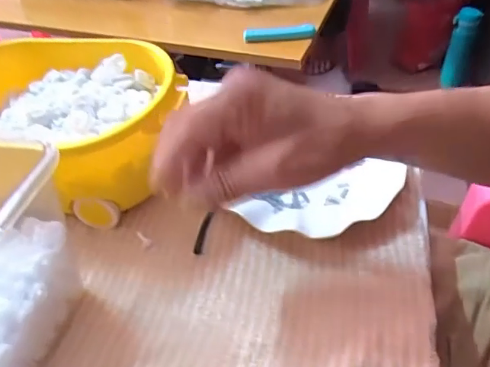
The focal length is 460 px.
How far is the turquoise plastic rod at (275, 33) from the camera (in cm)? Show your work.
Endpoints: (242, 37), (316, 31)
Actual span: about 10.3 cm
Apparent span = sqrt((316 - 242)^2 + (37 - 31)^2) = 74 px
Depth = focal length * actual span / apparent span = 460 * 10.3 / 74 = 64.0 cm
